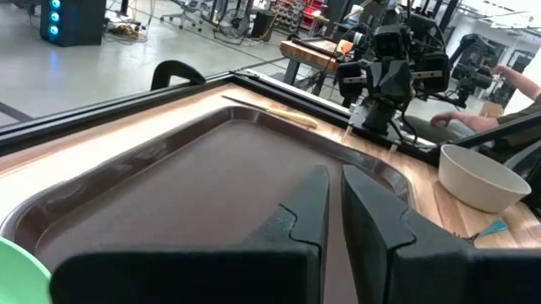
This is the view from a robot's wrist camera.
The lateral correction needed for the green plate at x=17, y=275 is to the left.
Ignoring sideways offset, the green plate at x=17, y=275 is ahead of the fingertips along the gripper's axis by 2.3 inches.
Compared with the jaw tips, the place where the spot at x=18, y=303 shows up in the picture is lower.
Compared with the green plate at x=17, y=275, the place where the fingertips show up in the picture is higher.
